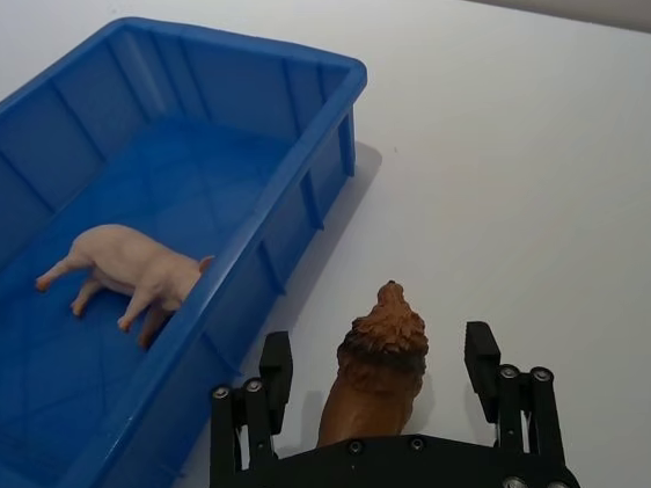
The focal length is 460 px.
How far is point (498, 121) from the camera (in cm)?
32.7
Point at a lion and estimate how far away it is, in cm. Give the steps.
Position in the image: (378, 368)
Edges: (337, 359), (422, 380)
Size in the image = √((422 − 337)² + (380 − 359)²) = 88 px
True size ≈ 3.1 cm
Distance from the camera = focal length × true size ÷ size in the image = 460 × 3.1 ÷ 88 = 16.2 cm
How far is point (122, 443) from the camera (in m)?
0.14
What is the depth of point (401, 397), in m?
0.16
